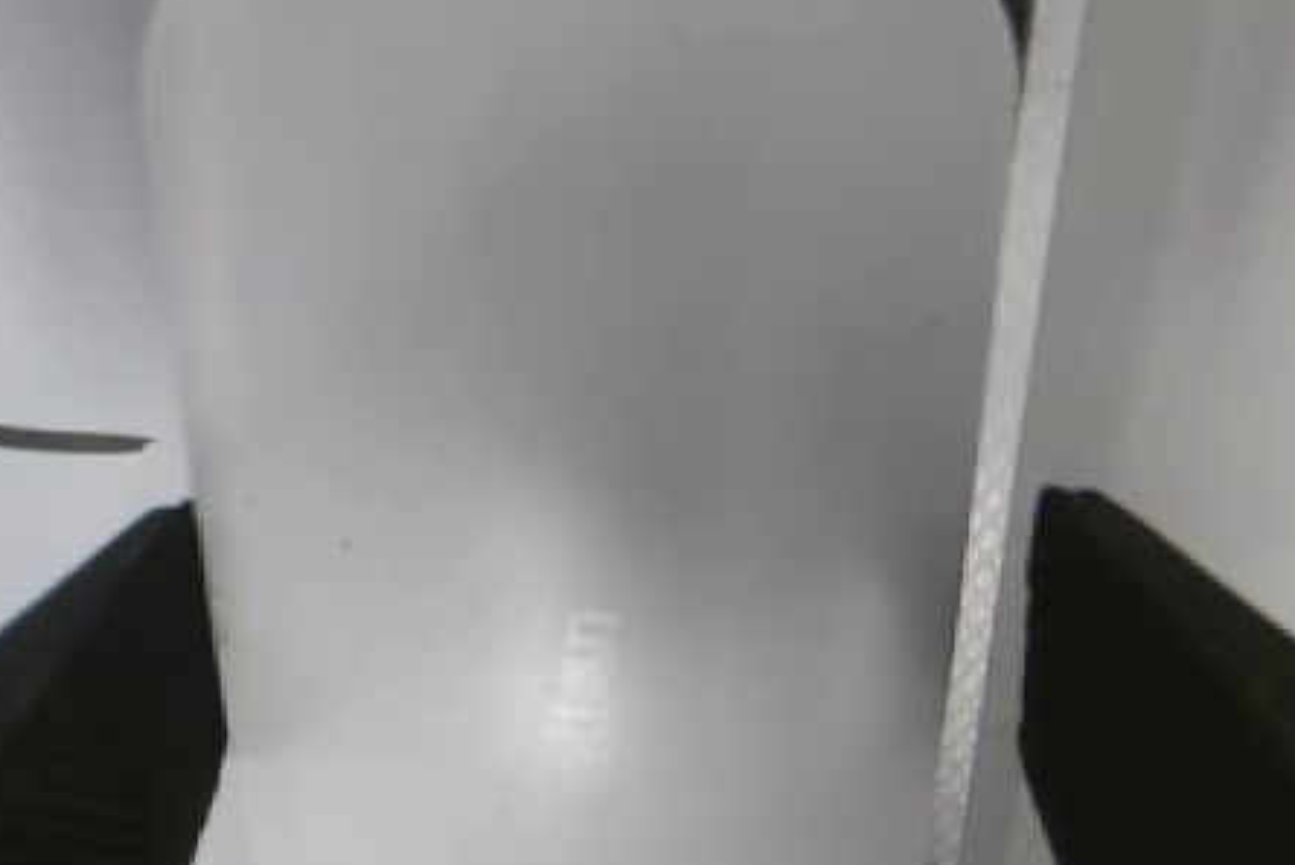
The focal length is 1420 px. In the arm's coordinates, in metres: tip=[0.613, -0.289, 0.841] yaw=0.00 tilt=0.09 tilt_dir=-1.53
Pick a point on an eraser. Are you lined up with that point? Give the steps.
Eraser: at (574, 382)
Going straight down, the gripper lands at: (624, 596)
Error right in the picture ~ -0.004 m
Error up in the picture ~ 0.023 m
Picture right, in the arm's axes = (cos(yaw), sin(yaw)) = (cos(0.00), sin(0.00)) = (1.000, 0.000)
Picture up, in the arm's axes = (-sin(yaw), cos(yaw)) = (0.000, 1.000)
Move = error right * picture right + error up * picture up = -0.004 * (1.000, 0.000) + 0.023 * (0.000, 1.000) = (-0.004, 0.023) m
Target = tip + move = (0.613, -0.289) + (-0.004, 0.023) = (0.609, -0.266) m
Length of the move = sqrt((-0.004)**2 + 0.023**2) = 0.023 m
Lined up (within 0.02 m)? 0.023 >= 0.02, so no
